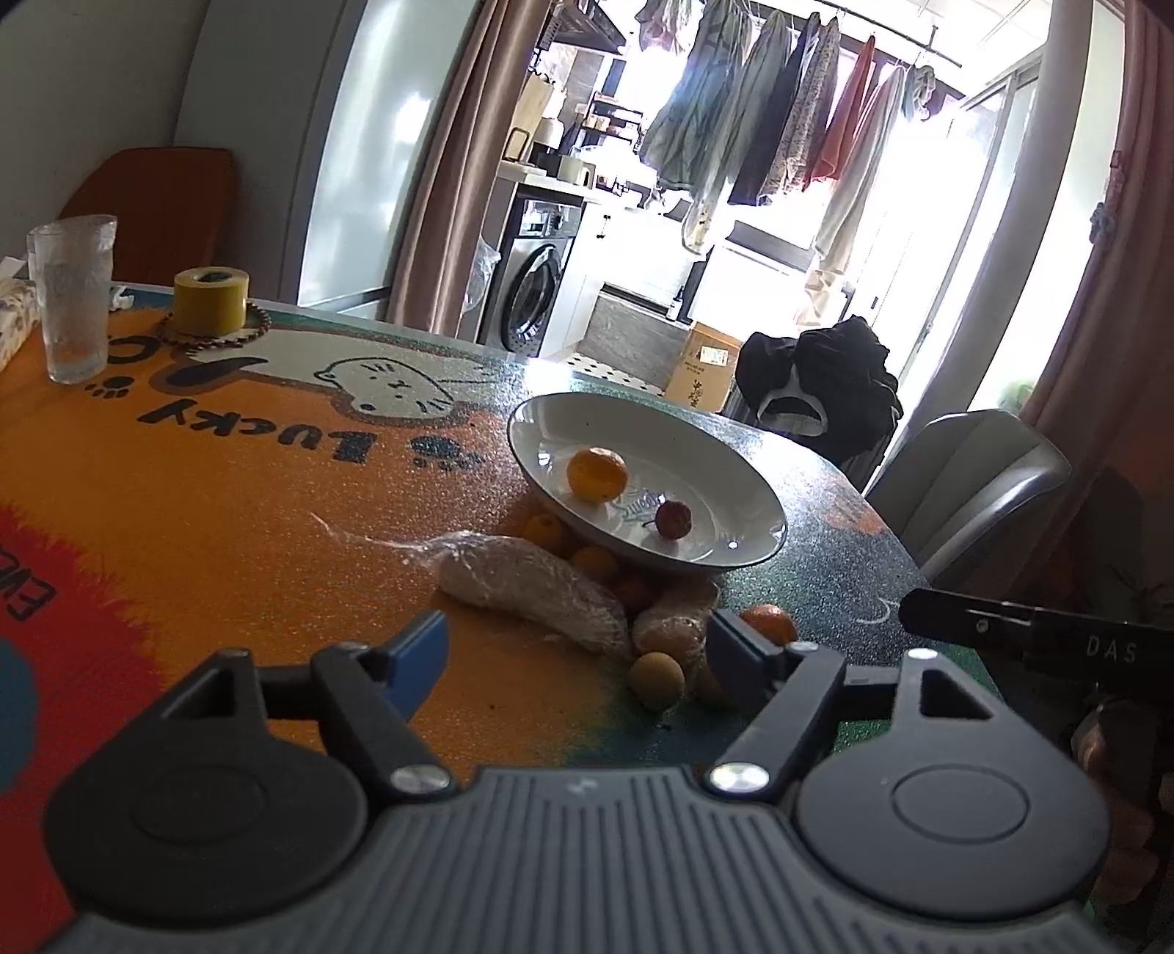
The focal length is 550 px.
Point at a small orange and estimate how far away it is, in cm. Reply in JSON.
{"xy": [596, 472], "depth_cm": 35.2}
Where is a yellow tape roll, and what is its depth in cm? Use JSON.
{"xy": [210, 296], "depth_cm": 39.3}
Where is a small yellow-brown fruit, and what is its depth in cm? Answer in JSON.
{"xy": [654, 677], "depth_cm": 24.2}
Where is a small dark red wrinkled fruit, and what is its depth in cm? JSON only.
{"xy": [674, 518], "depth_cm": 35.2}
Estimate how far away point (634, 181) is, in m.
2.54
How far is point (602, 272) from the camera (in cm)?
267.8
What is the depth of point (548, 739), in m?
0.21
